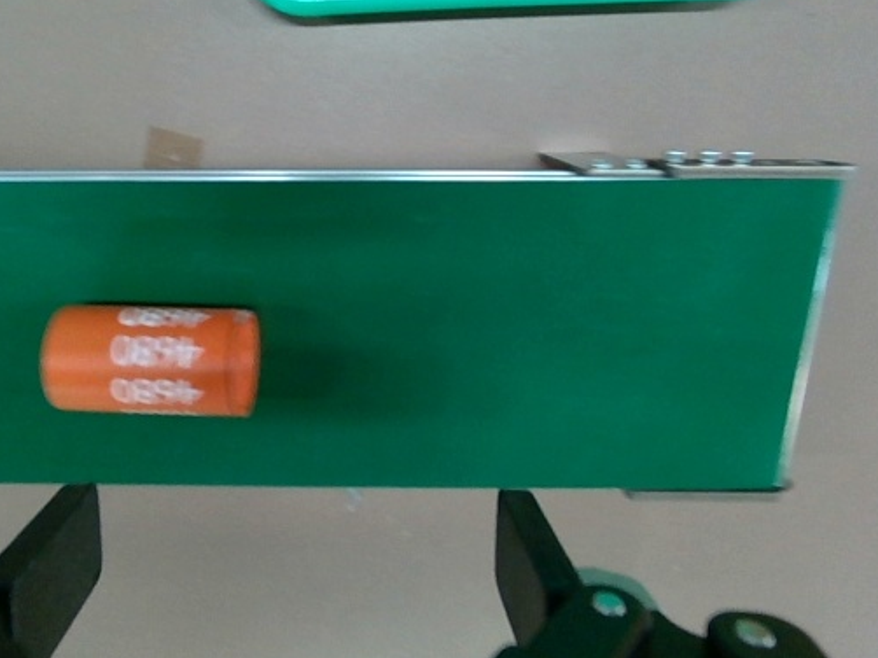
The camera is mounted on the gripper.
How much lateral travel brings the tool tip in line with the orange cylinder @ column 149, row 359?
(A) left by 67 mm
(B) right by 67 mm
A
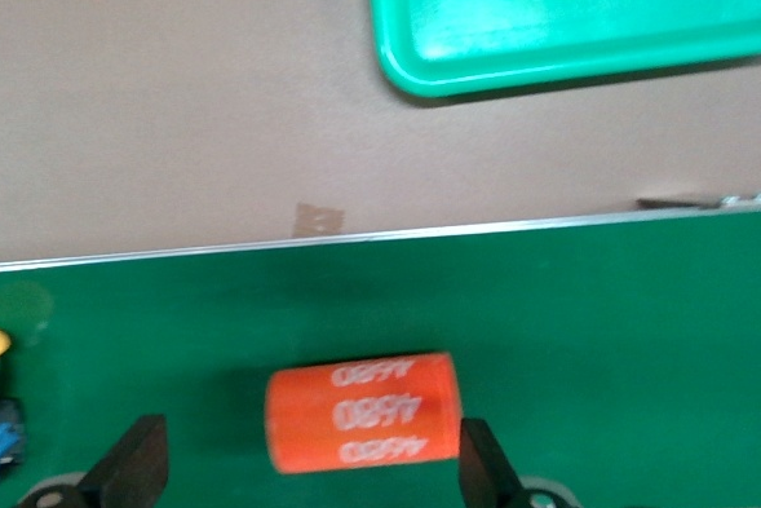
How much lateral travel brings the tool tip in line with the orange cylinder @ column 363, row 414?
Right by 16 mm.
